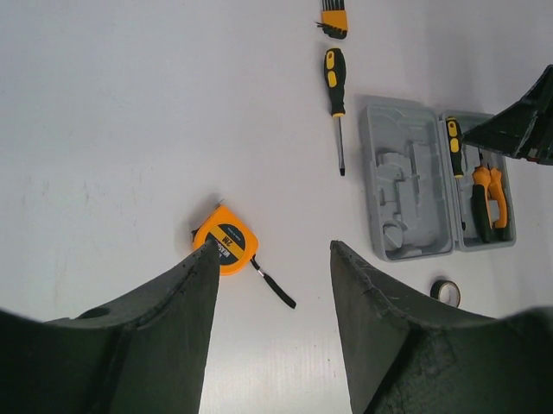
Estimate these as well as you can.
- Guess how far the spot at (58,173) is from the lens.
(A) 30.1 centimetres (B) 63.5 centimetres
- A
- What distance separates the spot at (98,101) from the camera?
(A) 14.7 centimetres (B) 32.1 centimetres
- B
- Camera-to-spot at (246,366) range?
(A) 49.1 centimetres (B) 70.2 centimetres (C) 34.4 centimetres (D) 100.2 centimetres
- C
- Depth estimate for the spot at (519,106), please.
(A) 37.8 centimetres (B) 54.8 centimetres (C) 26.1 centimetres (D) 79.4 centimetres
- A
- I want the one farther from the camera, the spot at (484,264) or the spot at (190,226).
(A) the spot at (484,264) (B) the spot at (190,226)
- A
